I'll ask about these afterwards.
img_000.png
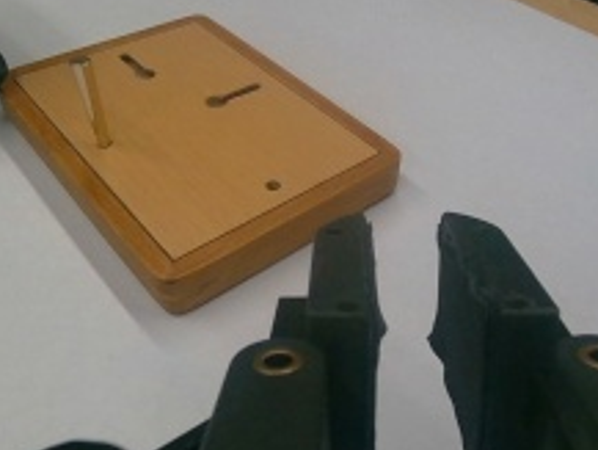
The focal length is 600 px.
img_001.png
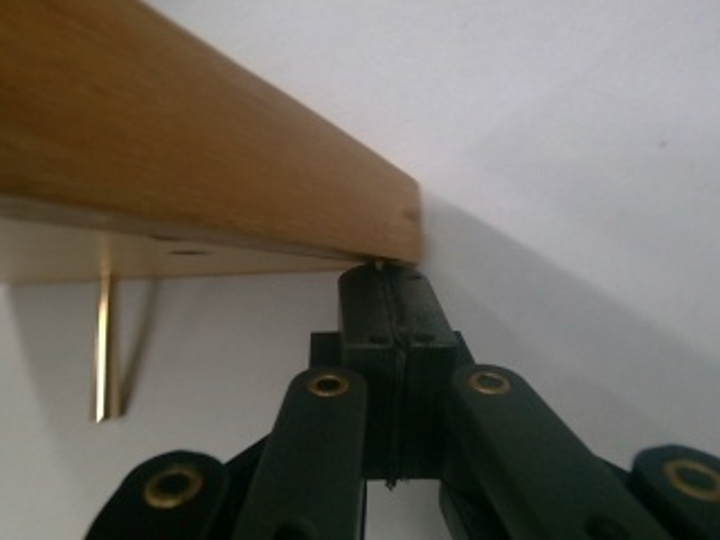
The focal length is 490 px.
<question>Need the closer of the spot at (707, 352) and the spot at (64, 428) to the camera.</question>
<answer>The spot at (707, 352).</answer>
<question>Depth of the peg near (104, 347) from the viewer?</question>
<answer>Around 0.153 metres.</answer>
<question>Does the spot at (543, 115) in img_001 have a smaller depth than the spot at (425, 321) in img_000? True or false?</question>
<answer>True.</answer>
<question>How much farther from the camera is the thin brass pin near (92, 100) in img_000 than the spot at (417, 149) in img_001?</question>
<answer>0.109 metres.</answer>
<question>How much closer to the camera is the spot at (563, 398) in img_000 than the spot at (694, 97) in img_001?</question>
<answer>0.054 metres.</answer>
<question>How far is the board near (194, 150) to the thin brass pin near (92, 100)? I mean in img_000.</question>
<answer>Around 0.045 metres.</answer>
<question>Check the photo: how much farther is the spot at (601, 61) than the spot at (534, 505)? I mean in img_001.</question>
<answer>Around 0.086 metres.</answer>
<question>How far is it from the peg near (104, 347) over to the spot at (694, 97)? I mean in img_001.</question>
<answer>Around 0.178 metres.</answer>
